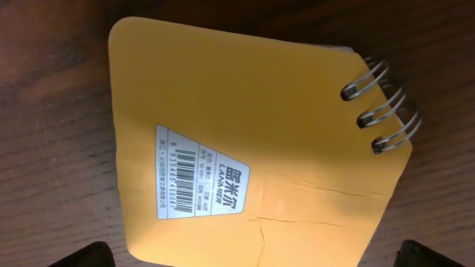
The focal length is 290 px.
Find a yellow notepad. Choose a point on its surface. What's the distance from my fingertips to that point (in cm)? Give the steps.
Where the fingertips would meet: pixel (251, 265), depth ≈ 9.5 cm
Yellow notepad: pixel (257, 182), depth ≈ 8.2 cm
Ahead = object depth - fingertip depth = 8.2 - 9.5 = -1.3 cm
Right of the fingertips ≈ 0.2 cm
Down from the fingertips ≈ -2.8 cm
Straight-line distance = √(ahead² + right² + down²) = √((-1.3)² + 0.2² + (-2.8)²) = 3.1 cm
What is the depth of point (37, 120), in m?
0.09
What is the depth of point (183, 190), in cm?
8.4
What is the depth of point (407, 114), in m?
0.09
